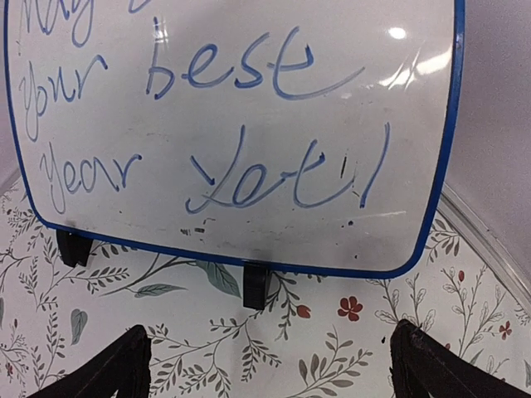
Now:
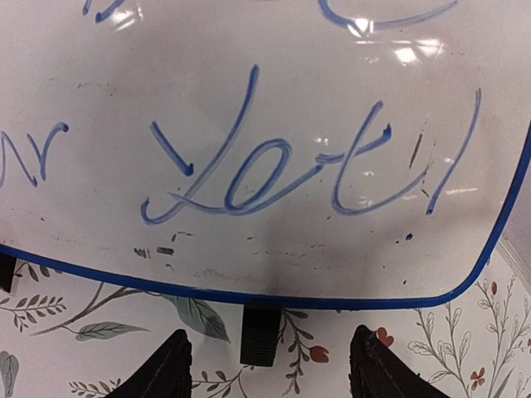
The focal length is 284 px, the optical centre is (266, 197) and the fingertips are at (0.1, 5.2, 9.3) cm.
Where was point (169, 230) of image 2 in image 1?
[202, 217]
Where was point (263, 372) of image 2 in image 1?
[262, 321]
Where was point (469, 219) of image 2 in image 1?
[397, 212]
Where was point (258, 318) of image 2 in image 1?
[251, 272]
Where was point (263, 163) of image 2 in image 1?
[252, 178]
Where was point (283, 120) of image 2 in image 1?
[260, 154]
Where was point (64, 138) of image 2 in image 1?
[138, 163]
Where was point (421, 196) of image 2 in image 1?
[353, 196]
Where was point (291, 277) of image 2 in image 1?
[275, 248]
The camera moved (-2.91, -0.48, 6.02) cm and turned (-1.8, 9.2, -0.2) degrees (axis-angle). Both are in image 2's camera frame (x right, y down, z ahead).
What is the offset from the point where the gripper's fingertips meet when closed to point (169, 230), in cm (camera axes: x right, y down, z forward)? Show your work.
Match in image 1: (202, 217)
Lens distortion: too large to triangulate
Depth ≈ 9.0 cm
Right of the camera = (x - centre x) × depth / focal length = (169 - 266) × 9.0 / 284 = -3.1 cm
Down from the camera = (y - centre y) × depth / focal length = (230 - 197) × 9.0 / 284 = 1.0 cm
From the fingertips = (right, down, depth) - fingertips = (-3.1, 1.0, 9.0) - (0.1, 5.2, 9.3) = (-3.2, -4.2, -0.3) cm
Between the fingers? no
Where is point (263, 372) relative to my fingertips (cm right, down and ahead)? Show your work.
Match in image 1: (262, 321)
Lens distortion: too large to triangulate
Depth ≈ 11.3 cm
Right of the camera ≈ -0.2 cm
Down from the camera ≈ 8.0 cm
From the fingertips = (right, down, depth) - fingertips = (-0.2, 8.0, 11.3) - (0.1, 5.2, 9.3) = (-0.3, 2.8, 2.0) cm
Between the fingers? no
